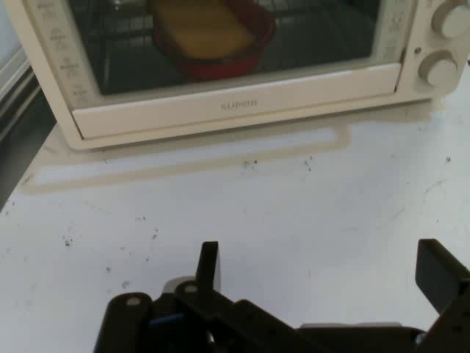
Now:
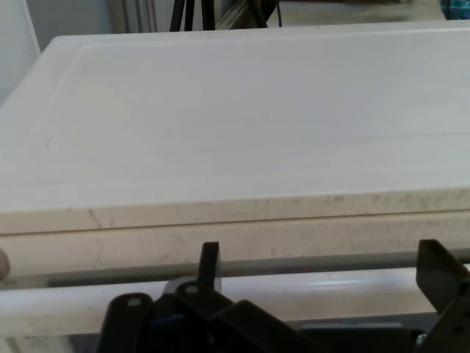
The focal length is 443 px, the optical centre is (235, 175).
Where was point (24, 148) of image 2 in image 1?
out of view
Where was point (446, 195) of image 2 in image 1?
out of view
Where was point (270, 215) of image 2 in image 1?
out of view
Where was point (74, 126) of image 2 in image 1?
out of view
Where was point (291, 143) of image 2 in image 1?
out of view
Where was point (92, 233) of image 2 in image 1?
out of view
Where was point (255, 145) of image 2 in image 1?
out of view
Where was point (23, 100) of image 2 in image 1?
out of view
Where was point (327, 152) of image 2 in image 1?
out of view
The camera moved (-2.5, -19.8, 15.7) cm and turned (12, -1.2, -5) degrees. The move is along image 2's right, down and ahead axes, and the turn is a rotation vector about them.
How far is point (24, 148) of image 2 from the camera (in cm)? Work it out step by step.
Same point in image 1: out of view, so can't triangulate
Depth by eye ≈ 30.6 cm
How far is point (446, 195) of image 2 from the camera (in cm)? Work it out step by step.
Same point in image 1: out of view, so can't triangulate
Depth by eye ≈ 26.4 cm
